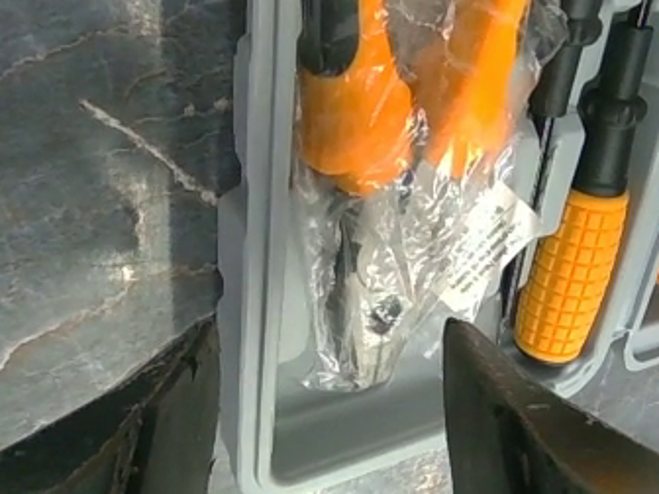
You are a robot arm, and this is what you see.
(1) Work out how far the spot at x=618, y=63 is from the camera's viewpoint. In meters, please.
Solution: It's about 0.183m away.
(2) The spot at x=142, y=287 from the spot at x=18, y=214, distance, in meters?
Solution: roughly 0.032m
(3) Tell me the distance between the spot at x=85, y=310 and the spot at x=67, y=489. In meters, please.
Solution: ~0.094m
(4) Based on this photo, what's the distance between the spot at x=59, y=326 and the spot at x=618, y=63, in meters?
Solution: Estimated: 0.142m.
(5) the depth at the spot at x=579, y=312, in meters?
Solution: The depth is 0.210m.
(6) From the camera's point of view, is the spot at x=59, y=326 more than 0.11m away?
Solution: yes
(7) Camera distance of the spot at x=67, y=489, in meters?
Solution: 0.073m or so.
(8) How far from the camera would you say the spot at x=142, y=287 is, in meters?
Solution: Close to 0.167m.
